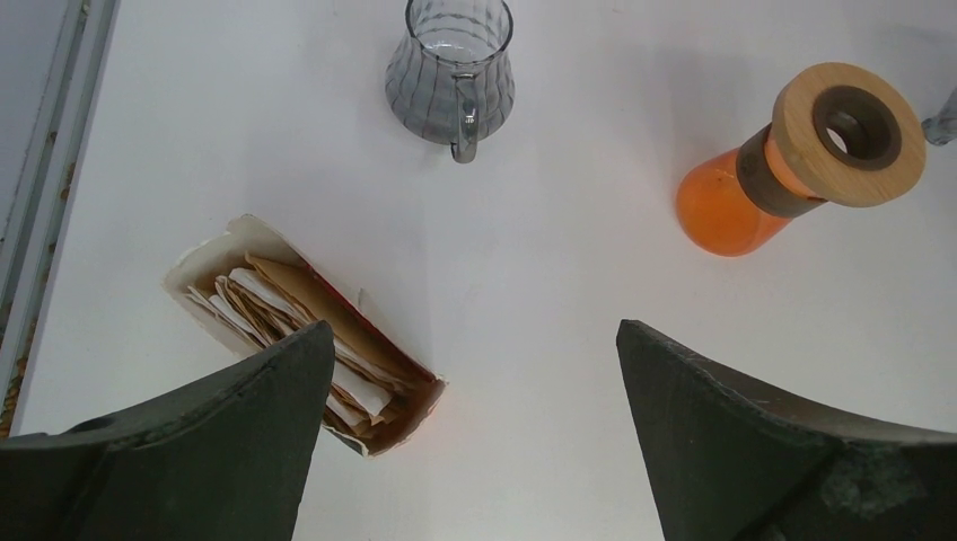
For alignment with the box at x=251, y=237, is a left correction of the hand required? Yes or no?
Yes
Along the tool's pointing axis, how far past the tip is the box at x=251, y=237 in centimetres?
9.1 centimeters
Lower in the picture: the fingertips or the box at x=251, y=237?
The fingertips
